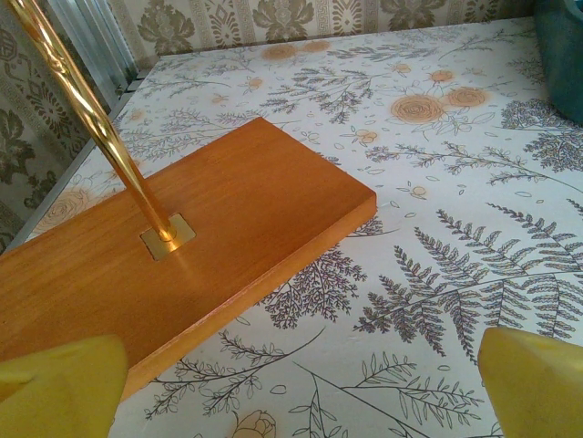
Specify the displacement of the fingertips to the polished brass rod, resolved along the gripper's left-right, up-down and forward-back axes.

That's 3.4 inches to the left, 1.8 inches up and 3.2 inches forward.

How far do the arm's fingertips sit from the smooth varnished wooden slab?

I estimate 5.3 inches.

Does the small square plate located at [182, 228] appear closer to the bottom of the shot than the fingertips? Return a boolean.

False.

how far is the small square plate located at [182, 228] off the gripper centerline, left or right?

It's 2.6 inches to the left.

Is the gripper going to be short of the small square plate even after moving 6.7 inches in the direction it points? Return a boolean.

false

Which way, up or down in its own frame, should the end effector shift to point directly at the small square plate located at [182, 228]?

For pointing at the small square plate located at [182, 228], the required vertical shift in the gripper's own frame is down.

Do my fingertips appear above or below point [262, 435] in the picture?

The fingertips appear above point [262, 435] in the picture.

